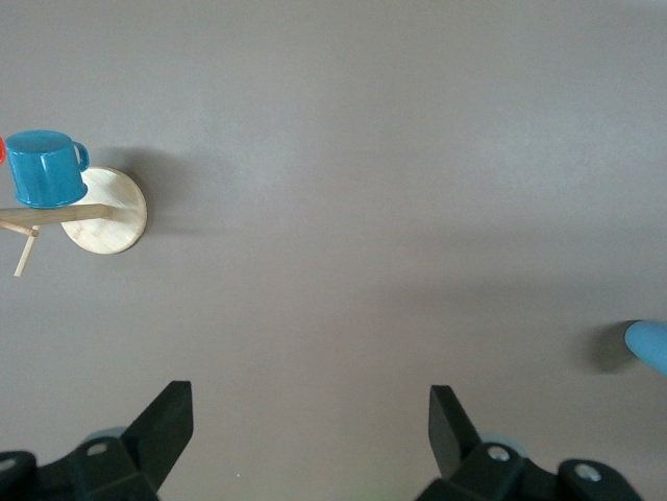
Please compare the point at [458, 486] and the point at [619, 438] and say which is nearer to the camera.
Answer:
The point at [458, 486]
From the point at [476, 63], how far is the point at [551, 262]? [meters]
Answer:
0.315 metres
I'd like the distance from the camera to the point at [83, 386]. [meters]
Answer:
0.652 metres
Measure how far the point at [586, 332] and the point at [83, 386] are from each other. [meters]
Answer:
0.810 metres
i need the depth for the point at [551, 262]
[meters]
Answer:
0.614 metres
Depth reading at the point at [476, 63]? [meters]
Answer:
0.572 metres
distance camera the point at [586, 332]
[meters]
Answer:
0.630 metres
